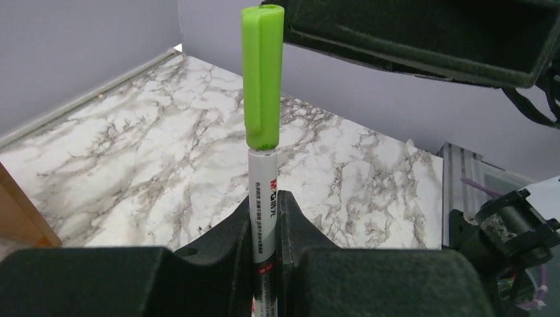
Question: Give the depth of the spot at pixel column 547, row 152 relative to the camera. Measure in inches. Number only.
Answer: 23.9

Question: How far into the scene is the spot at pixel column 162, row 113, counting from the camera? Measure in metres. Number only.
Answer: 0.581

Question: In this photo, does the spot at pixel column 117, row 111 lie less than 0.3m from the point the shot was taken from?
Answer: no

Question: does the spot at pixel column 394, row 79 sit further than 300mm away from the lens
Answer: yes

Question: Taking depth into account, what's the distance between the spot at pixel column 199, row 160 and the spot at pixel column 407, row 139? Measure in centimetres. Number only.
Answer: 50.5

